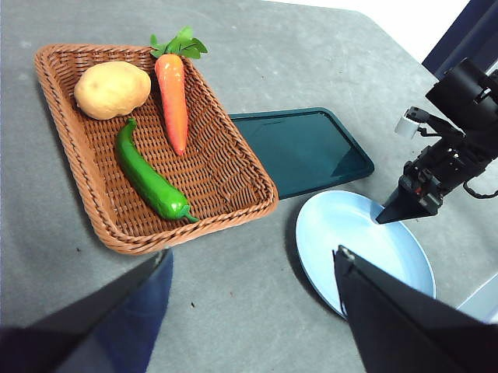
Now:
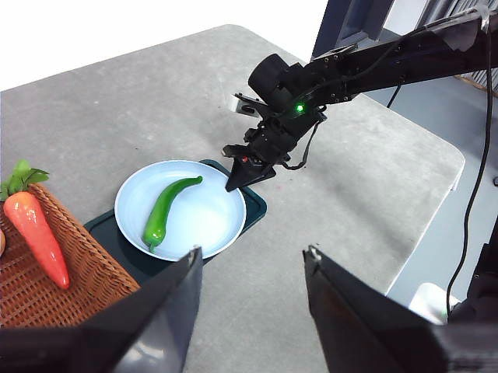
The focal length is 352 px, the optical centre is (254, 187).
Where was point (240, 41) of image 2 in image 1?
[366, 28]
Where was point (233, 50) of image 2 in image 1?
[359, 33]
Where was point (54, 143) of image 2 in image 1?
hidden
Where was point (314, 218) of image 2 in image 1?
hidden
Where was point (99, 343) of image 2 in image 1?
on the gripper
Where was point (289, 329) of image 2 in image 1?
hidden
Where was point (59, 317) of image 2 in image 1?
[177, 177]
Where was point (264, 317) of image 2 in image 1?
hidden
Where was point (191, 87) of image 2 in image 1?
[317, 47]
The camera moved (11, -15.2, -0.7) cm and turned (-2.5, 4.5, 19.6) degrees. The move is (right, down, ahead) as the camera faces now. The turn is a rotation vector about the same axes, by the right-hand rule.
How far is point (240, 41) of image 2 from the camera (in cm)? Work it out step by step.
Match in image 1: (366, 28)
Lens distortion: small
Without the rotation = (366, 28) rotated by (2.5, -4.5, -19.6) degrees = (277, -12)
Shift in y = -12 - 41 = -53 px
Pixels from centre = -12 - 187 = -199 px
Depth = (focal length * move down - pixels from centre * move ahead) / shift = (352 * (-15.2) - (-199) * (-0.7)) / (-53) = (-5350.4 - 139.3) / (-53) = -5489.7 / (-53) = 103.6 cm
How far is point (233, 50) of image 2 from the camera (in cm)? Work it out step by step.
Match in image 1: (359, 33)
Lens distortion: small
Without the rotation = (359, 33) rotated by (2.5, -4.5, -19.6) degrees = (272, -5)
Shift in y = -5 - 50 = -55 px
Pixels from centre = -5 - 187 = -192 px
Depth = (focal length * move down - pixels from centre * move ahead) / shift = (352 * (-15.2) - (-192) * (-0.7)) / (-55) = (-5350.4 - 134.4) / (-55) = -5484.8 / (-55) = 99.7 cm
